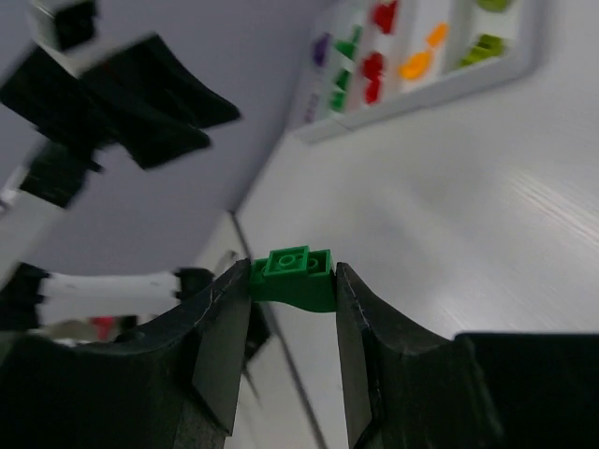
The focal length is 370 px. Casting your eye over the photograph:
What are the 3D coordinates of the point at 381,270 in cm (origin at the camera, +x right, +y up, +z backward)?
(9.5, -6.2, -47.0)

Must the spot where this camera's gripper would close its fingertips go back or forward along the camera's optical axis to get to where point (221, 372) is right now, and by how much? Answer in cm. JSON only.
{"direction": "back", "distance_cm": 5.6}

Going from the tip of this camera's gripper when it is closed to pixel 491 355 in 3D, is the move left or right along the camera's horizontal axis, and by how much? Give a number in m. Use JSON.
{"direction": "right", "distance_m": 0.022}

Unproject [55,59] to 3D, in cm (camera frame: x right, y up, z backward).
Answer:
(-20.9, 13.6, -30.3)

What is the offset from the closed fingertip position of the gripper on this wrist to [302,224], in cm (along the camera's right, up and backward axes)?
(-0.2, 1.4, -47.3)

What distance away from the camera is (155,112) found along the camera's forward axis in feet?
1.034

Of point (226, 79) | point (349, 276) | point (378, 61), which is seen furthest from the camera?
point (226, 79)

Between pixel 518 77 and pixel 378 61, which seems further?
pixel 378 61

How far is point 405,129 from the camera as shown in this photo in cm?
50.9

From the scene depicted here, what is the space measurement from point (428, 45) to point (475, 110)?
0.150 metres

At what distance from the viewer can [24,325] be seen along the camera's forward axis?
1.681ft

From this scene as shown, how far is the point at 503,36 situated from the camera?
431mm

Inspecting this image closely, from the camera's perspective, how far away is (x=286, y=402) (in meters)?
0.525

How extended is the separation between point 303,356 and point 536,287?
32.2 centimetres

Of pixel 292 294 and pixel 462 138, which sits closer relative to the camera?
pixel 292 294

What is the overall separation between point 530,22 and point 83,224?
0.882m

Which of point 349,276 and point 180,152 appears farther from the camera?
point 180,152

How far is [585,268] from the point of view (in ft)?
1.010

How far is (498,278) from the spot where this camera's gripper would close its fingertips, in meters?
0.288

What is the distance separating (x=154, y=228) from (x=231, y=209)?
0.193 m

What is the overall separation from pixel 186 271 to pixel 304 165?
0.923ft

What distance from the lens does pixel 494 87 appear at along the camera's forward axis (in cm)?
42.3

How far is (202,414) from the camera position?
3.08 inches

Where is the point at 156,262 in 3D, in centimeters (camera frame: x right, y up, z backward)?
(-38.4, -10.2, -93.8)

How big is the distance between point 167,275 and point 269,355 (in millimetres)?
217

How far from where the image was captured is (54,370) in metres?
0.038

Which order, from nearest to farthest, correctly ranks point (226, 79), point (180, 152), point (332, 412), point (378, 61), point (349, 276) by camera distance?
point (349, 276) < point (180, 152) < point (332, 412) < point (378, 61) < point (226, 79)
